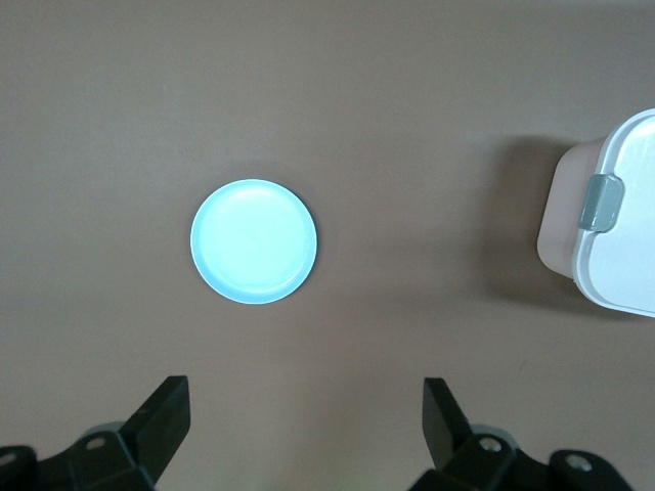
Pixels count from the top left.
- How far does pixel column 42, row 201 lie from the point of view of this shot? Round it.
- About 58 cm
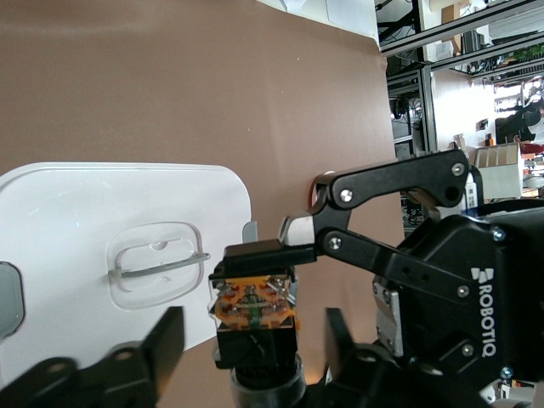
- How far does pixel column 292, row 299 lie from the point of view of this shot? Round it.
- About 13 cm
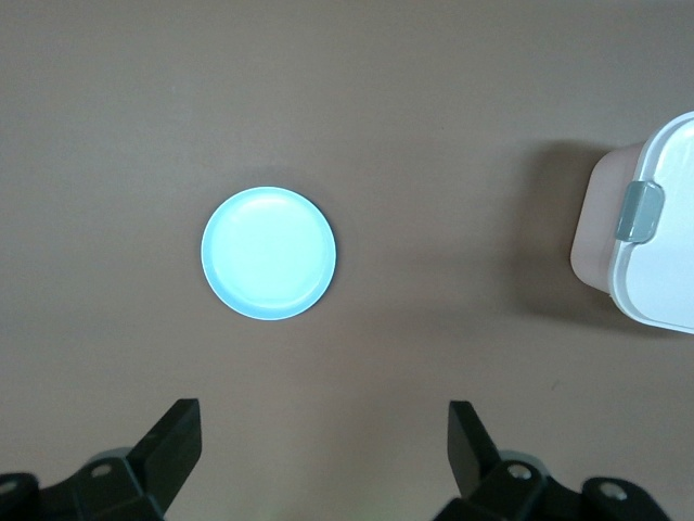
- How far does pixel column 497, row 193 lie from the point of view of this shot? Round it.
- About 60 cm
